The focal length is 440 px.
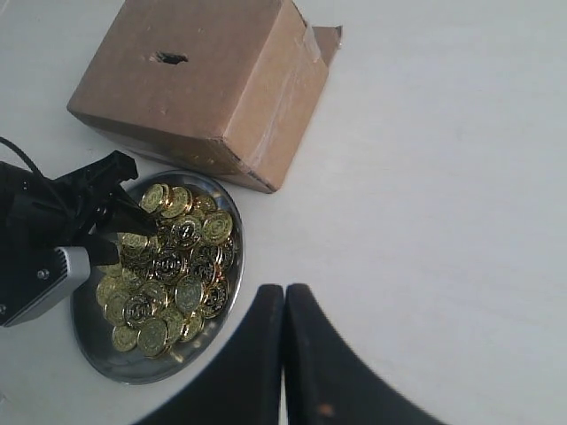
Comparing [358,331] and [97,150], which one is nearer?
[358,331]

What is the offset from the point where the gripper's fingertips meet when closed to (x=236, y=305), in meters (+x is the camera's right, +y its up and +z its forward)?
(-0.040, -0.067, 0.272)

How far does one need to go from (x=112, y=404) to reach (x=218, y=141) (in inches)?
10.62

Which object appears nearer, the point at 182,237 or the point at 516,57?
the point at 516,57

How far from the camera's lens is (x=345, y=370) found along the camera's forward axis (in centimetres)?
7.6

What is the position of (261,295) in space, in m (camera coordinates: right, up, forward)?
(-0.005, -0.024, 0.107)

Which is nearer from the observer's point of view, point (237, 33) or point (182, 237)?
point (237, 33)

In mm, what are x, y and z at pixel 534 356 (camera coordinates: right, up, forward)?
(164, -104, 286)

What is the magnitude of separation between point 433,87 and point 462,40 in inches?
2.03

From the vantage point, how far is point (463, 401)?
0.962 feet

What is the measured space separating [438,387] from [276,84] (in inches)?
10.18

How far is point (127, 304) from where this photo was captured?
1.401 feet

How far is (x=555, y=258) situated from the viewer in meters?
0.302

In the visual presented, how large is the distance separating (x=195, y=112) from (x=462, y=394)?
0.278 m

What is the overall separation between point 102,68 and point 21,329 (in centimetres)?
30.4

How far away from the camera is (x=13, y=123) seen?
0.664 m

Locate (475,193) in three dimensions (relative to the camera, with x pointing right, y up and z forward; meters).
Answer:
(0.150, 0.002, 0.341)

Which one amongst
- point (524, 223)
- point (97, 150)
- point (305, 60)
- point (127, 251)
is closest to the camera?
point (524, 223)

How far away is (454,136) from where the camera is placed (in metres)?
0.366

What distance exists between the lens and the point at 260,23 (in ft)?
1.155

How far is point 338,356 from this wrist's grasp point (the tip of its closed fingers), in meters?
0.041

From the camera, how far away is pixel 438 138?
0.370 meters

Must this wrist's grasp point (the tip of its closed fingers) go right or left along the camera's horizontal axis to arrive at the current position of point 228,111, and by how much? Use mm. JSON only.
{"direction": "left", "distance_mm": 41}

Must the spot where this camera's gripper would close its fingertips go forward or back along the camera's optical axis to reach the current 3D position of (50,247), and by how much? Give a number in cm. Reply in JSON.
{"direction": "forward", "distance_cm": 17.7}

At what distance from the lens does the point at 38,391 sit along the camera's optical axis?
0.448m

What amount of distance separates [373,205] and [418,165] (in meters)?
0.051

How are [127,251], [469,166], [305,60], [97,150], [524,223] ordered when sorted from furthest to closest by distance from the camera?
[97,150]
[127,251]
[305,60]
[469,166]
[524,223]
